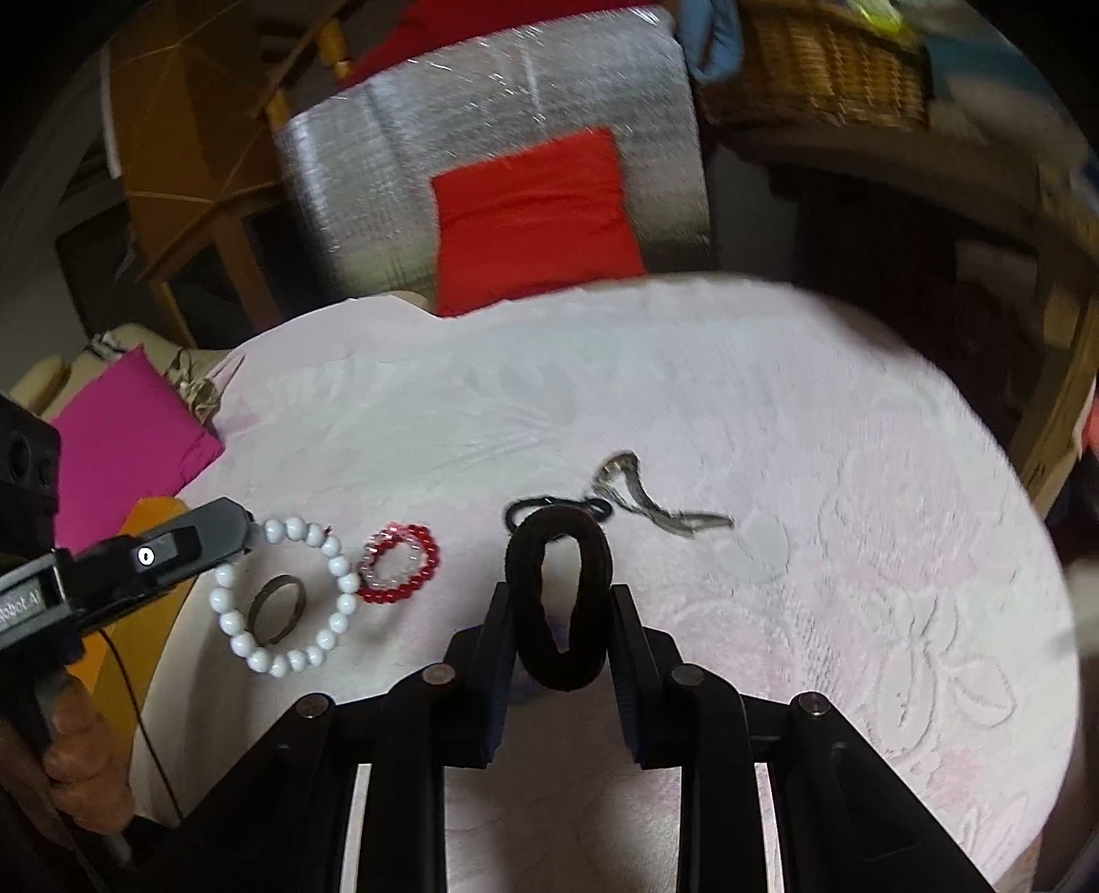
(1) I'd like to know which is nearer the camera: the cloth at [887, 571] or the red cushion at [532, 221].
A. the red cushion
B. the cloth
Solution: B
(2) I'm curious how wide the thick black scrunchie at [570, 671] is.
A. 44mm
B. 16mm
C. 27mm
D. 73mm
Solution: C
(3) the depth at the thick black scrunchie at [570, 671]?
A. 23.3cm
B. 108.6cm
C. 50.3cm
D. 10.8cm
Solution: D
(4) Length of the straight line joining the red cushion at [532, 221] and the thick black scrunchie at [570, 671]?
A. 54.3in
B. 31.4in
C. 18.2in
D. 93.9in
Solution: B
